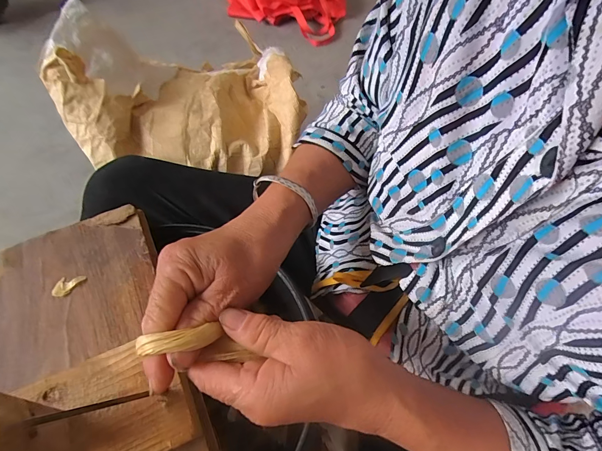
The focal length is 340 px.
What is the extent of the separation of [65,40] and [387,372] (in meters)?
0.654

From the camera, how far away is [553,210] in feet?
0.533

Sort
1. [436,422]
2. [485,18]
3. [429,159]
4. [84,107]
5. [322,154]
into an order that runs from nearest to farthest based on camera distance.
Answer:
[485,18] < [436,422] < [429,159] < [322,154] < [84,107]

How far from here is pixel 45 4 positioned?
1380 mm

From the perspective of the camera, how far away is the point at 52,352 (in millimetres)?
299

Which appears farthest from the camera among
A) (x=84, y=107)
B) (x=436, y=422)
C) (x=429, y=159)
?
(x=84, y=107)

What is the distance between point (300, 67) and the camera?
3.828 ft

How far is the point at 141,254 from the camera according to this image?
35.1cm

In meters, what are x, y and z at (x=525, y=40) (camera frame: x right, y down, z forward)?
(0.104, -0.086, 0.157)

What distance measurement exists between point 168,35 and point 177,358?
1373 millimetres

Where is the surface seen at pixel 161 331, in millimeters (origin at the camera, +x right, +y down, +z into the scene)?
(-83, 63, 202)

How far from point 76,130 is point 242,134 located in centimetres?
26.1

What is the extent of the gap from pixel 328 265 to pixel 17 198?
0.896m

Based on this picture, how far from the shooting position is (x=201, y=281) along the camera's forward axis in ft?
0.713

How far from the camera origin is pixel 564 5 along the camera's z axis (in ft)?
0.433

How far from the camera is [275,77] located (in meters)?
0.585

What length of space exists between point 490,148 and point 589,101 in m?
0.054

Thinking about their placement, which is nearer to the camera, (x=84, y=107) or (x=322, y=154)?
(x=322, y=154)

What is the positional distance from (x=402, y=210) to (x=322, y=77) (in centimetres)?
104.7

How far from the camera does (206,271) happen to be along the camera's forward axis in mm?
218

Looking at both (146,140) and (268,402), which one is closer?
(268,402)

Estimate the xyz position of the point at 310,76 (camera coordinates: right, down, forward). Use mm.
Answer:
(31, -515, 1165)
